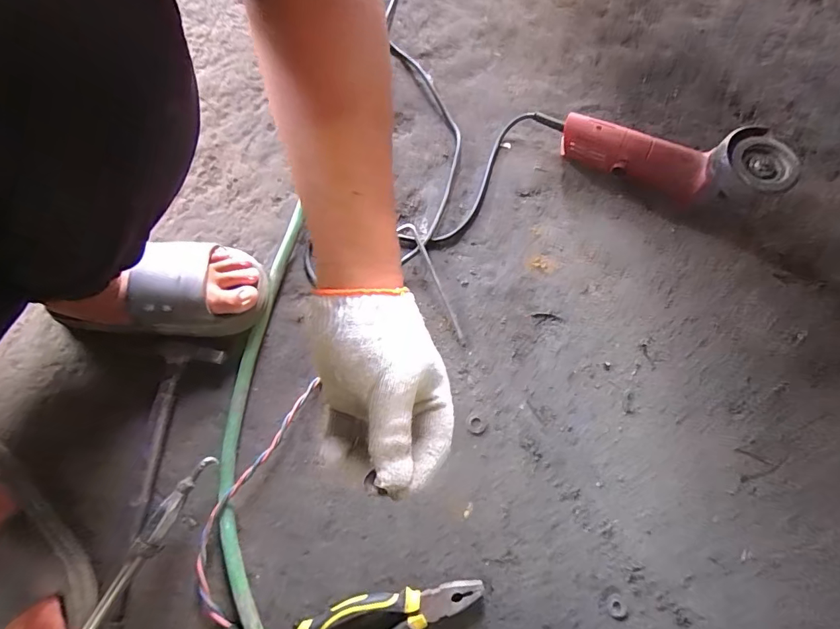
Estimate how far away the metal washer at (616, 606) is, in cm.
48.0
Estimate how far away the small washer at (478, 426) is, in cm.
53.1
